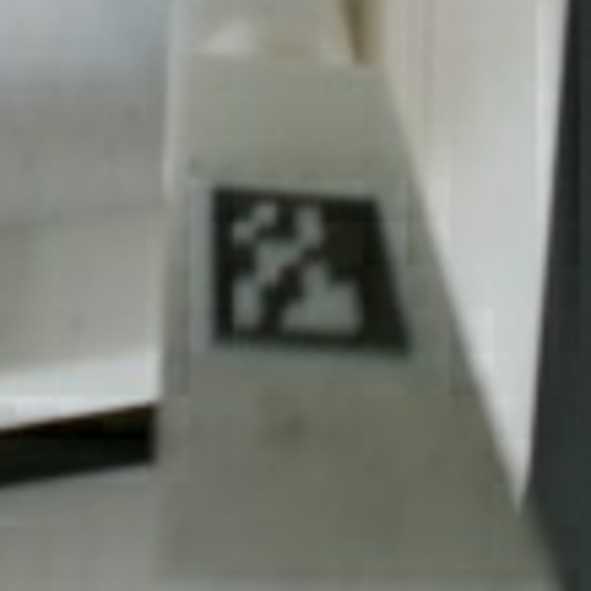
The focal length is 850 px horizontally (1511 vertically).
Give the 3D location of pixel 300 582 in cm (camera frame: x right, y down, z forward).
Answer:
(0.0, 1.3, 7.1)

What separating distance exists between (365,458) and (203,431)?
0.015 m

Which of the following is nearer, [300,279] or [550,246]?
[300,279]

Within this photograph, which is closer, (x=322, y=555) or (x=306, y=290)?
(x=322, y=555)

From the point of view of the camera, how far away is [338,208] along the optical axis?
103 mm

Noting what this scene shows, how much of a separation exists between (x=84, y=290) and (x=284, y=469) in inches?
3.67

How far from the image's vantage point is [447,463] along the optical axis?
0.080 meters

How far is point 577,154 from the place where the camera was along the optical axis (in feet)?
0.594

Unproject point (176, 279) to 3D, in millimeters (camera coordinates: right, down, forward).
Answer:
(-13, -1, 94)

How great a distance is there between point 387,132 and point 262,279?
28 millimetres

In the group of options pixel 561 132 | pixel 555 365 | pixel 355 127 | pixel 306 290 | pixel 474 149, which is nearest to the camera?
pixel 306 290

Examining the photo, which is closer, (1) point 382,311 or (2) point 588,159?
(1) point 382,311

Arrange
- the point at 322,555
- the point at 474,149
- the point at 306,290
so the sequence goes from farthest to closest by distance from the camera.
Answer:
the point at 474,149 → the point at 306,290 → the point at 322,555

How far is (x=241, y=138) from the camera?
0.365 ft

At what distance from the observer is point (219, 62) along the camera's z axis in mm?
122

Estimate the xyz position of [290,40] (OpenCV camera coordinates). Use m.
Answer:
(-0.001, -0.022, 0.133)

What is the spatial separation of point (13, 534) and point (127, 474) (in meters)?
0.026

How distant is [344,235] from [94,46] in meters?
0.076

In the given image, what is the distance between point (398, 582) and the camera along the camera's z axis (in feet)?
0.236

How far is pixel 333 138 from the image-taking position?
11.3cm

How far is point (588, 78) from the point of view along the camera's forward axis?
6.88 inches

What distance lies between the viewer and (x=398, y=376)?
0.086m
